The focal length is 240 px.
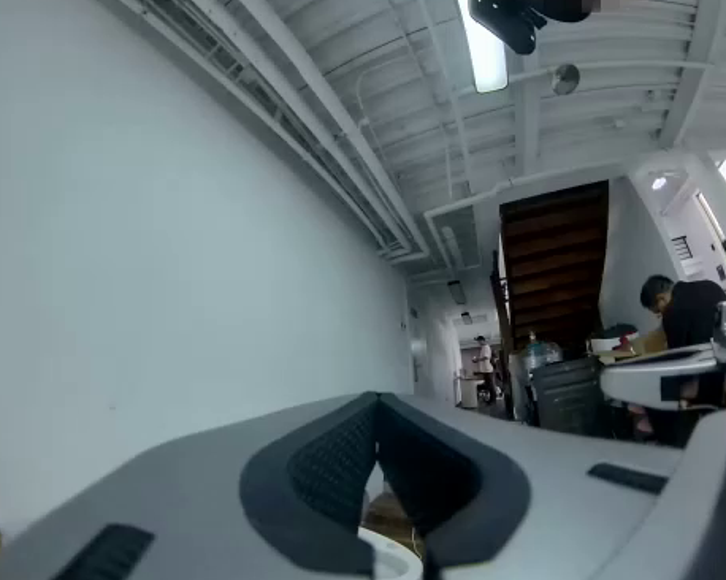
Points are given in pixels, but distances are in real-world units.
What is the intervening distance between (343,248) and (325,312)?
63.2 centimetres

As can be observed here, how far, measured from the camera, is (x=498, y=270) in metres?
3.375

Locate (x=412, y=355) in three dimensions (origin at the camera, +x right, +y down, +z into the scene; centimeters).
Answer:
(63.9, 85.4, 300.1)

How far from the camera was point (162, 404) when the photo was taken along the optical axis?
1.984 ft

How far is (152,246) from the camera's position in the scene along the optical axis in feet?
2.205

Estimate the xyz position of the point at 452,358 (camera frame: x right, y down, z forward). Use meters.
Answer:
(1.863, 1.460, 4.742)

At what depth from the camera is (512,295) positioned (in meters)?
2.721

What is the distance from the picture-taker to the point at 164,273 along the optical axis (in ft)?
2.299

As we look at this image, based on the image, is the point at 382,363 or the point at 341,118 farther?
the point at 382,363

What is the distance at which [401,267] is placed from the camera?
336.0 cm

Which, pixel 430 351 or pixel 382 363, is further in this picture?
pixel 430 351

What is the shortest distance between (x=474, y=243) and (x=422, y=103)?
2093 mm

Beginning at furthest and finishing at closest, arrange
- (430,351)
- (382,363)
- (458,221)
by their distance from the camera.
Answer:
1. (430,351)
2. (458,221)
3. (382,363)

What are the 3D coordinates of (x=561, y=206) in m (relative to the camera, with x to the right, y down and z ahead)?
(2.088, -0.862, 1.981)

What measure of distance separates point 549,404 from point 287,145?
2607 millimetres

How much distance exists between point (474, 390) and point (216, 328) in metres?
5.336

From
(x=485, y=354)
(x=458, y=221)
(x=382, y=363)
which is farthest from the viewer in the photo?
(x=485, y=354)

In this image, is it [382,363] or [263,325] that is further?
[382,363]

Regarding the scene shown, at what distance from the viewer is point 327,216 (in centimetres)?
178.3

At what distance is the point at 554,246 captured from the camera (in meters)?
2.149

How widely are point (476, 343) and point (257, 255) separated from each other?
475.7 centimetres

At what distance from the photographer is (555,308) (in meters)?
2.645

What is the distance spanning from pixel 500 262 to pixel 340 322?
2.640 m
